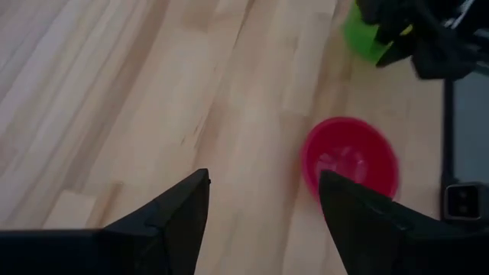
TCP lateral offset to the red bowl at x=351, y=156: 13 centimetres to the right.
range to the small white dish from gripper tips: No small white dish in view.
